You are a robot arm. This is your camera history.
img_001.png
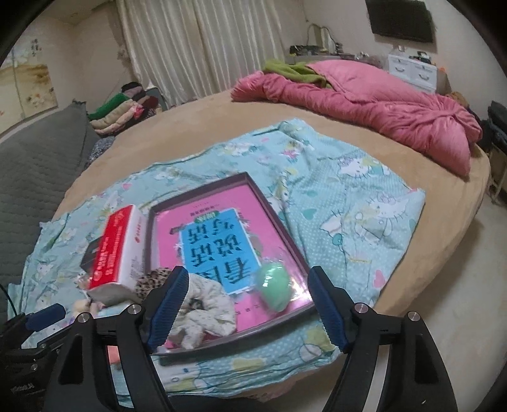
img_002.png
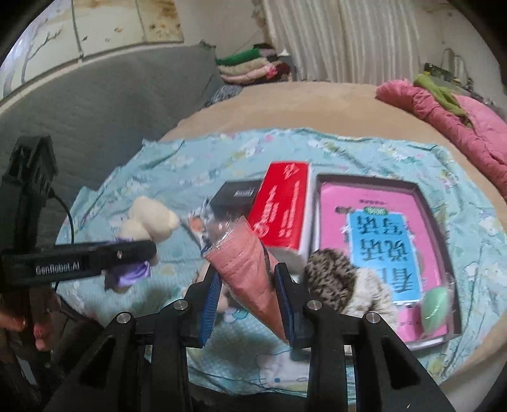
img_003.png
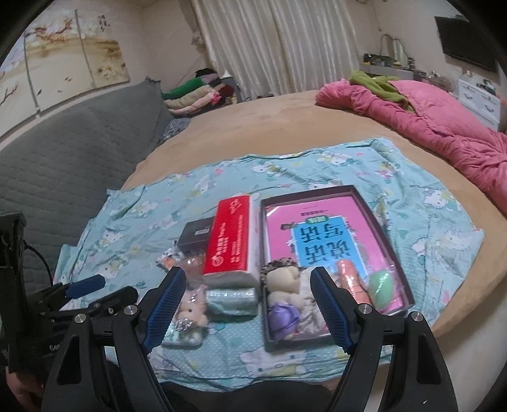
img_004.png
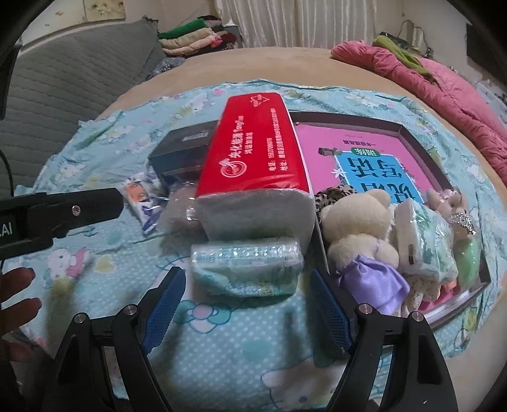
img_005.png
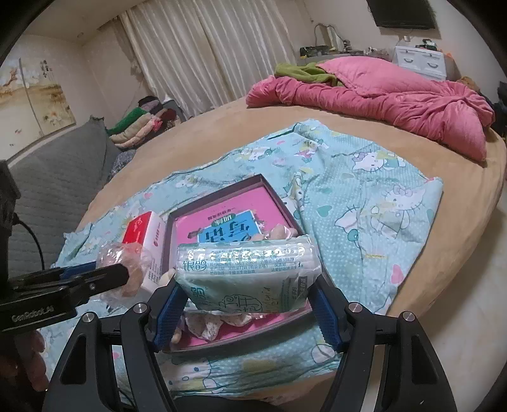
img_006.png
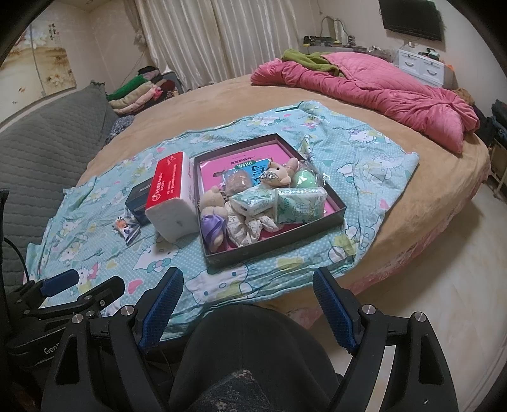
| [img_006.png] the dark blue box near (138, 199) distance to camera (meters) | 0.369 |
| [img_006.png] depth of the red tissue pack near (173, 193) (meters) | 0.298 |
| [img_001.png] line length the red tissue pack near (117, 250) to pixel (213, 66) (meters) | 2.902 |
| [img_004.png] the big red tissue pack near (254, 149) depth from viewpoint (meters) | 0.131 |
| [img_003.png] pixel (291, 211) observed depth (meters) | 0.428 |
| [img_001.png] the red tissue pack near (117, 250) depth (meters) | 0.242 |
